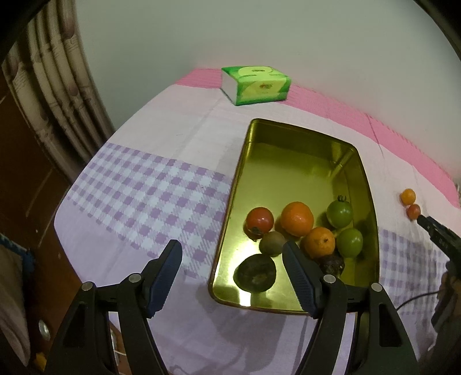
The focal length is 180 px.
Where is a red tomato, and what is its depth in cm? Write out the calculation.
Pixel: (260, 219)
Opposite edges: (249, 211), (269, 231)
Size in the image = √((269 - 249)² + (231 - 211)²) = 28 px
True size ≈ 2.9 cm
Depth = focal length × true size / size in the image = 180 × 2.9 / 28 = 18.6 cm
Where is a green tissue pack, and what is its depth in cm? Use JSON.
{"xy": [247, 85], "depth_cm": 30.0}
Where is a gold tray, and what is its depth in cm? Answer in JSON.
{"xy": [287, 163], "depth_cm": 25.4}
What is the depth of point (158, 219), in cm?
20.4
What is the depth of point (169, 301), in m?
0.155
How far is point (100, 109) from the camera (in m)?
0.724
